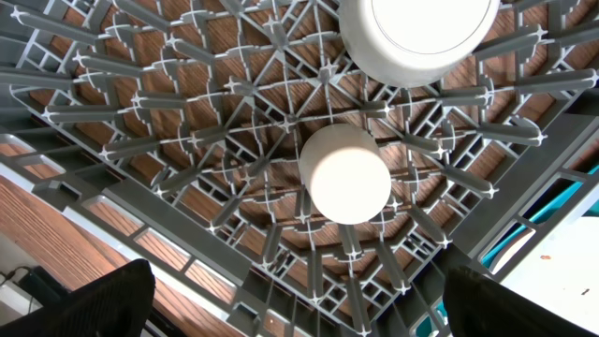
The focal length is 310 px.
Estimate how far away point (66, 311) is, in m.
0.062
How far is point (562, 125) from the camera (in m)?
0.282
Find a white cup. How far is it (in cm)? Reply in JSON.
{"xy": [343, 171], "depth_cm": 21.0}
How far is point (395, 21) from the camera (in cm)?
21.2
